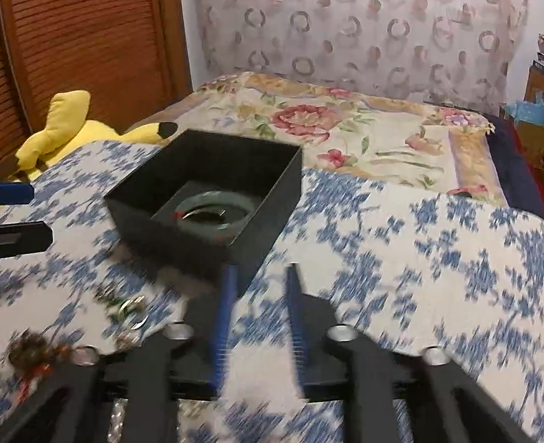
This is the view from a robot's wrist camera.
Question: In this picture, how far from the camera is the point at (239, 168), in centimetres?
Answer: Approximately 30.2 cm

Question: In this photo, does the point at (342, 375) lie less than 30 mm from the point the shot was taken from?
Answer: No

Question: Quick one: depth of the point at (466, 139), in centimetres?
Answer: Approximately 95.1 cm

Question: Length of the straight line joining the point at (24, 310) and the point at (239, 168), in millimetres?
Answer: Approximately 254 mm

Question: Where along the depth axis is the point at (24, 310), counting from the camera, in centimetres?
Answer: Approximately 20.3 cm

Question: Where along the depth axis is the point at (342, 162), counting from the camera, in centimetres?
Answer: Approximately 85.9 cm

